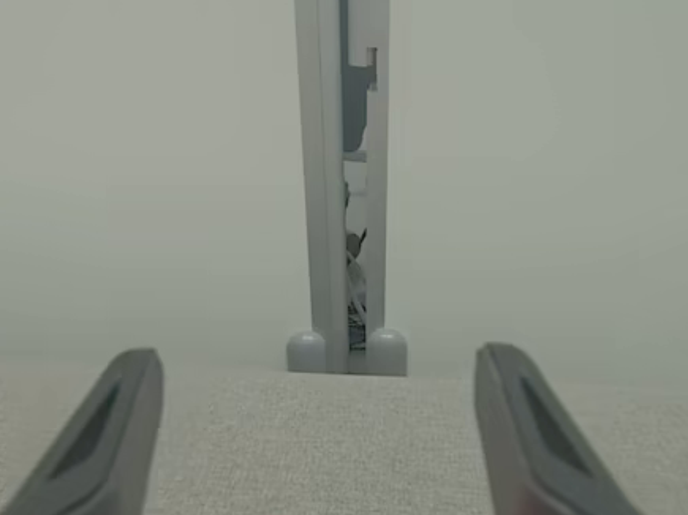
**Kindly provide the distance between the surface at <642, 70> and the surface at <29, 5>. Tell me briefly.**
~0.503m

**Kindly provide the distance between the surface at <448, 86> and the surface at <451, 157>. Tell me briefly.**
~0.060m

**Kindly provide the distance between the surface at <223, 509> and the surface at <353, 329>. Tell me briefly.**
~0.441m

